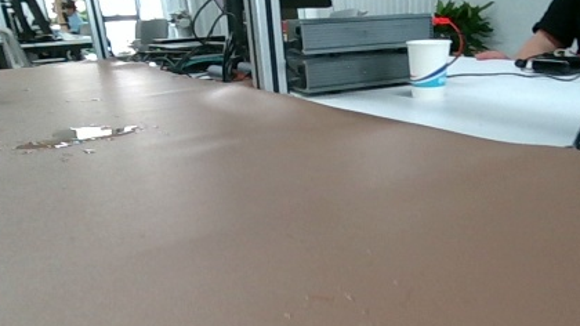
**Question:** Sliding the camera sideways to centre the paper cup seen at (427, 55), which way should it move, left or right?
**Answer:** right

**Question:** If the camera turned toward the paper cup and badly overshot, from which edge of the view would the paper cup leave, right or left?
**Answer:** left

